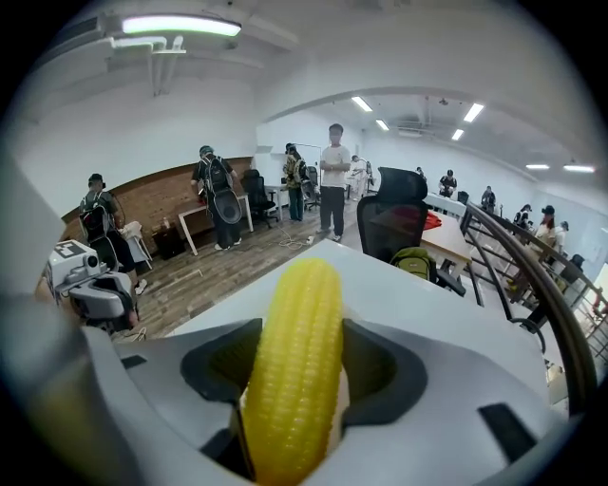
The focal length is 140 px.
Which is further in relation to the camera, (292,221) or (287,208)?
(287,208)

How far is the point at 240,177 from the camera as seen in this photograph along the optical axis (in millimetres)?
2624

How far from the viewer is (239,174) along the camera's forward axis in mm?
2584

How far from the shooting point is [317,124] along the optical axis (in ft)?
10.597

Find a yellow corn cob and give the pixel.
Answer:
(296, 365)

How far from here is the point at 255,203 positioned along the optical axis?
2626 millimetres

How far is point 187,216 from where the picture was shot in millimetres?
2145

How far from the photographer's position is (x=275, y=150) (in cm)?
278.5

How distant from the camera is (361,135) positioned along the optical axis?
4792mm

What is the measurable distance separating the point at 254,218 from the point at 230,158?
1321 mm

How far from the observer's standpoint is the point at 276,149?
278.4 cm

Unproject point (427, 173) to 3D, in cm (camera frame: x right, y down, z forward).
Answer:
(432.7, -263.4, 390.8)

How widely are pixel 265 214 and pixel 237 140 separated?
5.294 feet

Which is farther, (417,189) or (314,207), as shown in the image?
(314,207)

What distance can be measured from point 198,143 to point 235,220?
158.5cm

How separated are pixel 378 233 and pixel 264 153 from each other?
120.68 inches

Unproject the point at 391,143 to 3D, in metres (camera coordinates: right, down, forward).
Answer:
(3.219, -3.869, 4.241)

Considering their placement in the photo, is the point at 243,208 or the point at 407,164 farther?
the point at 407,164
